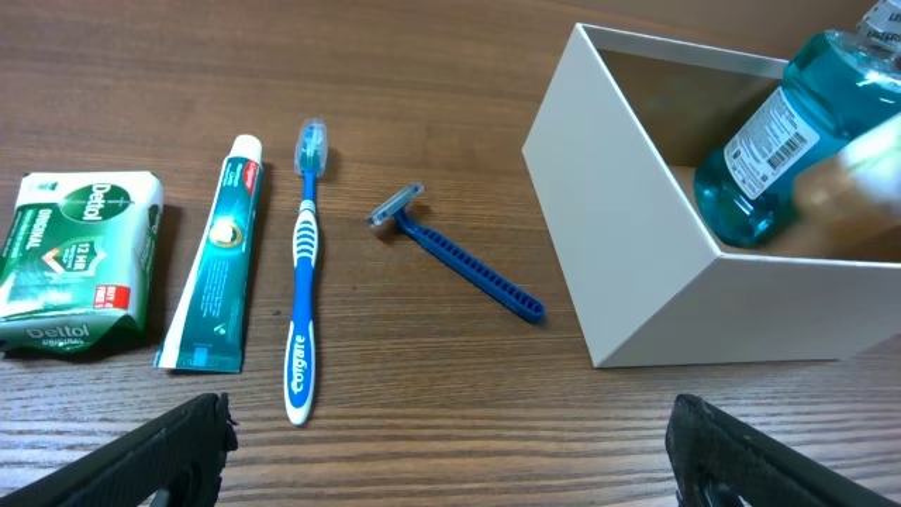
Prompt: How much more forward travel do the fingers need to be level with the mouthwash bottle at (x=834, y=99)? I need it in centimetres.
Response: Approx. 20.6 cm.

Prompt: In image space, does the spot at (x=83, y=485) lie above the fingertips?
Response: No.

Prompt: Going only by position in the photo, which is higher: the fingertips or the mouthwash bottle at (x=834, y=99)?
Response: The mouthwash bottle at (x=834, y=99) is higher in the photo.

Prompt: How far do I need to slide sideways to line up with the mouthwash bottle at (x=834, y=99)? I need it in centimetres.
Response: Looks like 22.3 cm right.

